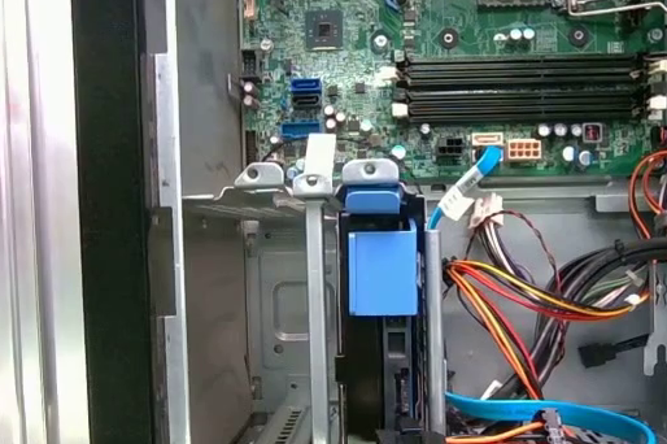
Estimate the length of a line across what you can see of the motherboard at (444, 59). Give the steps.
Real size ≈ 23.2 cm
Opposite edges: (242, 59), (658, 59)
Size in the image = 658 - 242 = 416 px
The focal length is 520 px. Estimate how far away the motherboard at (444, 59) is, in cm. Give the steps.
Distance = focal length × real size / size in the image = 520 × 23.2 / 416 = 29.0 cm
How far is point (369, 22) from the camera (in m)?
0.294
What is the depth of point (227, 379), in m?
0.259
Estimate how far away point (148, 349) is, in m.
0.144
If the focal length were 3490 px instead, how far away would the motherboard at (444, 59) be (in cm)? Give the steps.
Distance = focal length × real size / size in the image = 3490 × 23.2 / 416 = 194.6 cm
